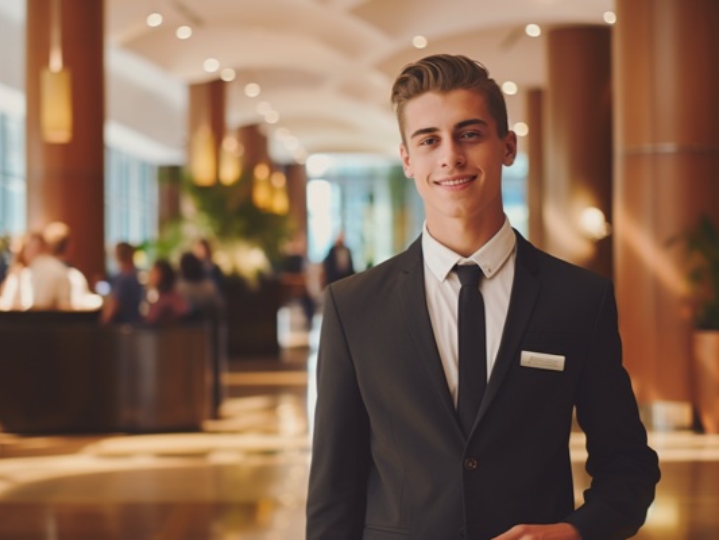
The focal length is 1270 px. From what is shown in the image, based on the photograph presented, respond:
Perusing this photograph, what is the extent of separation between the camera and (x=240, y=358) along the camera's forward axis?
57.0 ft

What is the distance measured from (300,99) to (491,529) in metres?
26.6

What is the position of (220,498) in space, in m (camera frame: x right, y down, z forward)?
(-0.79, 1.31, 7.29)

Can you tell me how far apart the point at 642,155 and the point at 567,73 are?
787 centimetres

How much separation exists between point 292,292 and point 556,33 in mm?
8360

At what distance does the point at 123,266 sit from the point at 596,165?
8.51 metres

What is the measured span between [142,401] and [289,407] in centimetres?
188

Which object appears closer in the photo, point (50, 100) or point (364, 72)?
point (50, 100)

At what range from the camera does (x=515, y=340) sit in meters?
1.91

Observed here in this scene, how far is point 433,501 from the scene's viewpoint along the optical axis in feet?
6.25

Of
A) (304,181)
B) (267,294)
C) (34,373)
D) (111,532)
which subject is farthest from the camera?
(304,181)

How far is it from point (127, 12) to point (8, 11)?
2.84 metres

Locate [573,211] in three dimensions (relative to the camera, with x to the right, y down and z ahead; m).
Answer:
(2.99, -0.82, 17.71)

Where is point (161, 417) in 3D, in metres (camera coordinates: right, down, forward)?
(-1.58, 1.18, 10.18)

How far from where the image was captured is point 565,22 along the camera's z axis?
16.6m

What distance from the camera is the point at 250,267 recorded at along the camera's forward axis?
18558 millimetres

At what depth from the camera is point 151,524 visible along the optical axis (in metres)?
6.62

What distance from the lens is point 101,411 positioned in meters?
10.2

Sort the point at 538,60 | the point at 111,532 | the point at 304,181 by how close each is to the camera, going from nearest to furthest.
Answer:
the point at 111,532 → the point at 538,60 → the point at 304,181

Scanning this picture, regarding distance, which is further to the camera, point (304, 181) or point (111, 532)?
point (304, 181)

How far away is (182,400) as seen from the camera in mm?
10260

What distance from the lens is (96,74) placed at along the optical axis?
13.4m

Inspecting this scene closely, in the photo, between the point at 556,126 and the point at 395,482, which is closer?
the point at 395,482
